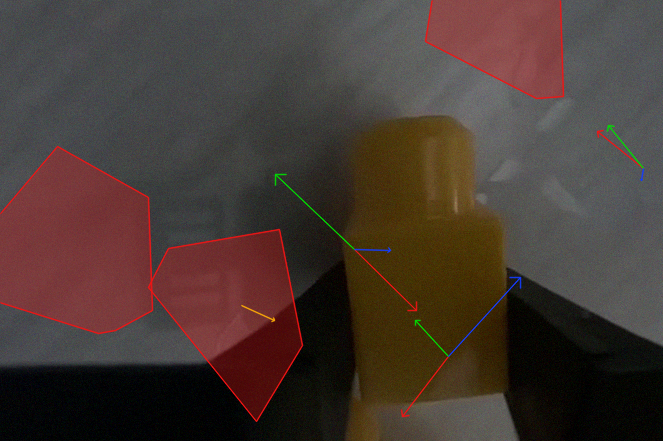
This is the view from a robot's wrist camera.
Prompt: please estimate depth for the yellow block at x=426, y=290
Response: 3.2 inches, roughly.

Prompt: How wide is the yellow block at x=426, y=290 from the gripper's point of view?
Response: roughly 1.2 inches

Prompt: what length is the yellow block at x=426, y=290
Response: It's about 2.3 inches long.

